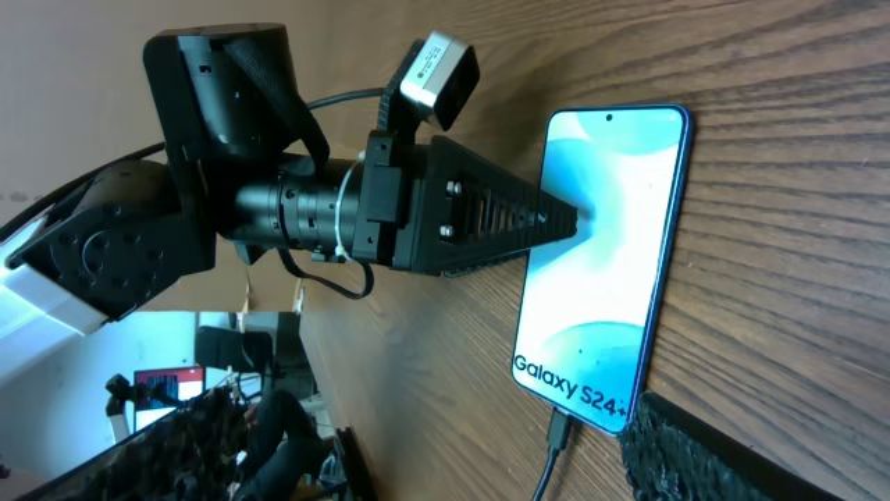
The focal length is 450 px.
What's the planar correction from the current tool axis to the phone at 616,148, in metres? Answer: 0.087 m to the right, then 0.023 m up
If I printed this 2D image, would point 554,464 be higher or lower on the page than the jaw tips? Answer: lower
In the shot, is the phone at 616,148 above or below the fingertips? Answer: above
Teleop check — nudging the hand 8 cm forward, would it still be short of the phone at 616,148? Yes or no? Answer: yes
